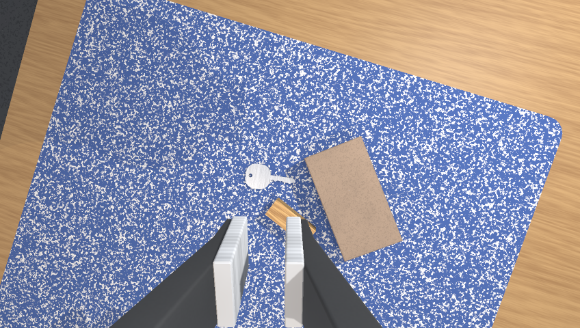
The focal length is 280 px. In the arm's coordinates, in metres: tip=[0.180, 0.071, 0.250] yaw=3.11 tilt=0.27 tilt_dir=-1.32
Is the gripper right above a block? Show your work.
Block: at (282, 212)
Spot straight below the gripper: (293, 195)
Gap right in the picture ~ -0.008 m
Gap up in the picture ~ -0.016 m
Picture right, in the arm's axes = (cos(yaw), sin(yaw)) = (cos(3.11), sin(3.11)) = (-1.000, 0.032)
Picture up, in the arm's axes = (-sin(yaw), cos(yaw)) = (-0.032, -1.000)
Move = gap right * picture right + gap up * picture up = -0.008 * (-1.000, 0.032) + (-0.016) * (-0.032, -1.000) = (0.009, 0.016) m
Goal = tip + move = (0.180, 0.071) + (0.009, 0.016) = (0.189, 0.087) m
Length of the move = sqrt(0.009**2 + 0.016**2) = 0.018 m
Lined up (within 0.02 m)? 0.018 < 0.02, so yes
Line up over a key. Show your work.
Key: at (262, 176)
Spot straight below the gripper: (293, 195)
Gap right in the picture ~ -0.032 m
Gap up in the picture ~ 0.020 m
Picture right, in the arm's axes = (cos(yaw), sin(yaw)) = (cos(3.11), sin(3.11)) = (-1.000, 0.032)
Picture up, in the arm's axes = (-sin(yaw), cos(yaw)) = (-0.032, -1.000)
Move = gap right * picture right + gap up * picture up = -0.032 * (-1.000, 0.032) + 0.020 * (-0.032, -1.000) = (0.031, -0.021) m
Goal = tip + move = (0.180, 0.071) + (0.031, -0.021) = (0.211, 0.050) m
Length of the move = sqrt(0.031**2 + (-0.021)**2) = 0.037 m
Lined up already (within 0.02 m)? 0.037 >= 0.02, so no
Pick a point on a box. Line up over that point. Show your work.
Box: at (353, 199)
Spot straight below the gripper: (293, 195)
Gap right in the picture ~ 0.060 m
Gap up in the picture ~ 0.001 m
Picture right, in the arm's axes = (cos(yaw), sin(yaw)) = (cos(3.11), sin(3.11)) = (-1.000, 0.032)
Picture up, in the arm's axes = (-sin(yaw), cos(yaw)) = (-0.032, -1.000)
Move = gap right * picture right + gap up * picture up = 0.060 * (-1.000, 0.032) + 0.001 * (-0.032, -1.000) = (-0.060, 0.001) m
Goal = tip + move = (0.180, 0.071) + (-0.060, 0.001) = (0.120, 0.072) m
Length of the move = sqrt((-0.060)**2 + 0.001**2) = 0.060 m
Lined up already (within 0.02 m)? 0.060 >= 0.02, so no
